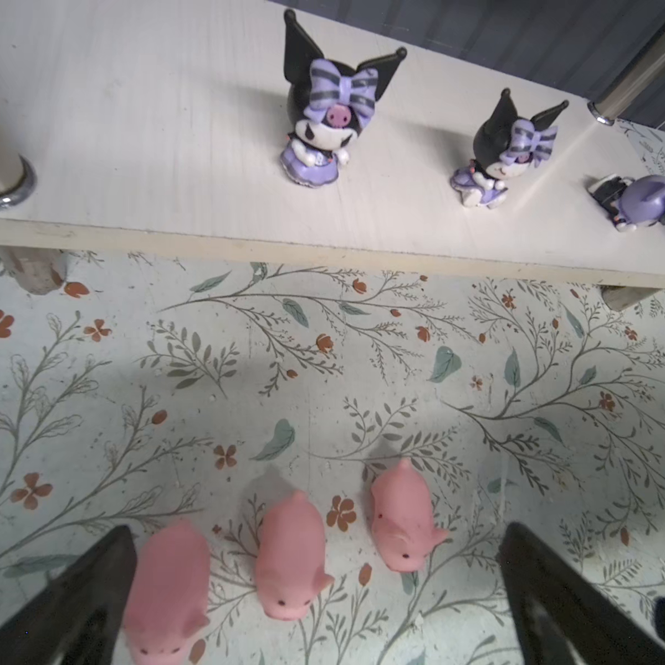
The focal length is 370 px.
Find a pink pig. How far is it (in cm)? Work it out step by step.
Position in the image: (292, 578)
Opposite edges: (256, 562), (324, 550)
Apparent span = √((324 - 256)² + (562 - 550)²) = 69 px
True span ≈ 3.0 cm
Depth = focal length × true span / apparent span = 370 × 3.0 / 69 = 16.1 cm
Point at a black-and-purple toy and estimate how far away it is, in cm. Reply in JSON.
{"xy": [333, 95], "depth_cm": 15.2}
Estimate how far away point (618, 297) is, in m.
0.345
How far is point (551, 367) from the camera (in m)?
0.295
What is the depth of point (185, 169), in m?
0.180
